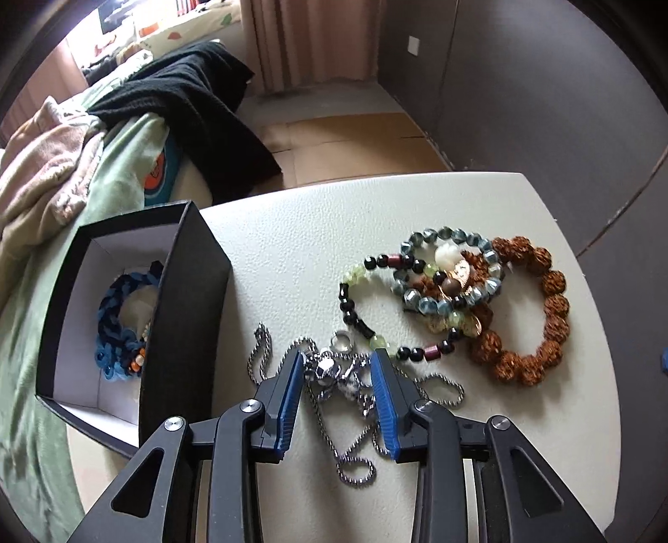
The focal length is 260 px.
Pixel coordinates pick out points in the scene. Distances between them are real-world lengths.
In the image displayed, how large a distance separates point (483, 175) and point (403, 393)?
0.642 ft

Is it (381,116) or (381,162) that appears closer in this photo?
(381,162)

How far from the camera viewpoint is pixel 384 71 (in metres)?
1.086

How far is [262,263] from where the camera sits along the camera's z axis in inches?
6.02

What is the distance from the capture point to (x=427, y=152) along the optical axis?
0.876 metres

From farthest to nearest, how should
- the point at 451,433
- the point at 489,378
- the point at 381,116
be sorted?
the point at 381,116 → the point at 489,378 → the point at 451,433

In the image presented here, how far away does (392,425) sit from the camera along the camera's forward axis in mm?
67

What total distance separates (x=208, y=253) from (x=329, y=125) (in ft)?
3.454

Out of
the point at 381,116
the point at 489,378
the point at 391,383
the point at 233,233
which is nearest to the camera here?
the point at 391,383

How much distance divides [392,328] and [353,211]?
8.1cm

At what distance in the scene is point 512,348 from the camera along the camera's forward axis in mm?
120

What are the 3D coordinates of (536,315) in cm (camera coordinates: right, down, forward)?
(13.0, 2.6, 12.8)

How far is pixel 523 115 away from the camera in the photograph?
41.8 cm

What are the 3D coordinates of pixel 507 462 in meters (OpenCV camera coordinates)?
(0.046, 0.049, 0.042)

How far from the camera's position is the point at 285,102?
1115mm

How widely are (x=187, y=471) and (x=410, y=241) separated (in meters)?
0.153

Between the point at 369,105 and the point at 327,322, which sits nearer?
the point at 327,322

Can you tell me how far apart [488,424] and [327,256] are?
12.1 cm

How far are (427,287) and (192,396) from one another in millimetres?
129

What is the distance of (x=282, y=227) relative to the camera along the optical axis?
165 millimetres

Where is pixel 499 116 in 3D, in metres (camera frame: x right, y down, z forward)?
(0.445, -0.433, 0.503)

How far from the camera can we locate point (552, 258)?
0.479ft
